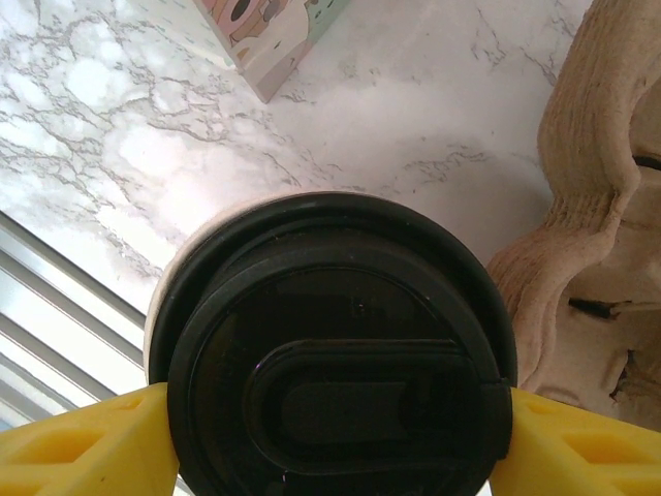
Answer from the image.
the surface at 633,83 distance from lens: 124 millimeters.
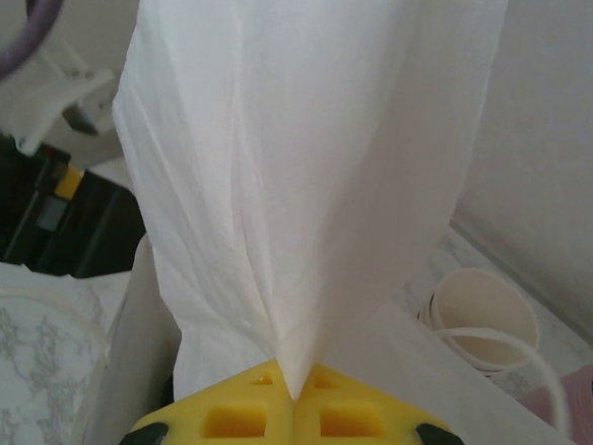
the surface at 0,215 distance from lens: 214 millimeters.
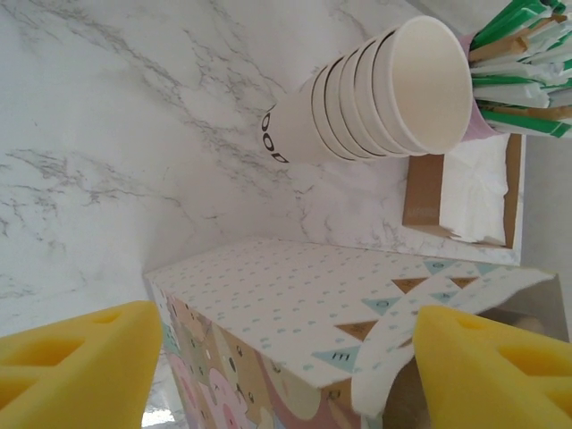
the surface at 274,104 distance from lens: 382 millimeters.
